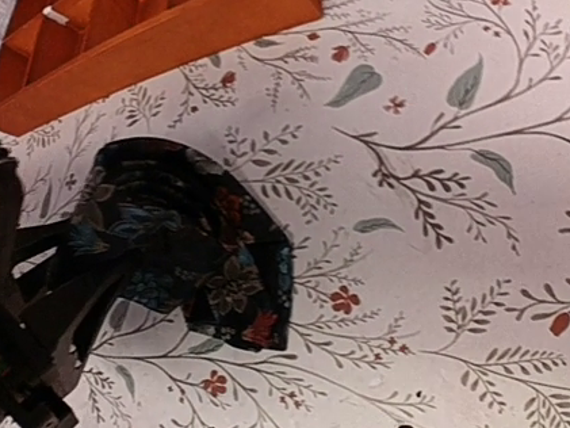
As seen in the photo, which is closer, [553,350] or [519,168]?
[553,350]

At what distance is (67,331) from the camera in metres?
0.170

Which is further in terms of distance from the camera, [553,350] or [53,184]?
[53,184]

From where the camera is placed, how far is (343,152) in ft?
0.784

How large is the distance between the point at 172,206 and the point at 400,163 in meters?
0.111

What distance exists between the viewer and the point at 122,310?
288 mm

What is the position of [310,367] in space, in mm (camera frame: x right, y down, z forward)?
(12, 76, 220)

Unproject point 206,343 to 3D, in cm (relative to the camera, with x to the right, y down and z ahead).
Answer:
(-4.4, 7.3, 25.2)

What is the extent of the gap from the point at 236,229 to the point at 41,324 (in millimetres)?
114

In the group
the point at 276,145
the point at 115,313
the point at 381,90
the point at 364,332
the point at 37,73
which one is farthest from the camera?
the point at 37,73

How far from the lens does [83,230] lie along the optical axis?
0.188m

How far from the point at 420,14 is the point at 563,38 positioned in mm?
81

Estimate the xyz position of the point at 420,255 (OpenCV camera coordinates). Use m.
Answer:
(0.063, 0.019, 0.207)

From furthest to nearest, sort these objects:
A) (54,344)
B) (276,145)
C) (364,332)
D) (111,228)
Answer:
(276,145) > (364,332) > (111,228) > (54,344)

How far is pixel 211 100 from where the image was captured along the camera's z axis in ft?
0.960

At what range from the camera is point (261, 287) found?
234mm

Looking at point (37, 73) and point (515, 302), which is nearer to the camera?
point (515, 302)

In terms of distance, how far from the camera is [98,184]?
18.9 cm

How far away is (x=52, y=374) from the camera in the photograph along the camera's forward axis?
155 millimetres

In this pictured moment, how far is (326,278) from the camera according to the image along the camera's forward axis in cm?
22.7

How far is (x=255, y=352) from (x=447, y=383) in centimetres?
10.0

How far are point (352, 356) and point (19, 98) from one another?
0.333 meters

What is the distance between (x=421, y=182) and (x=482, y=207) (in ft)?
0.106
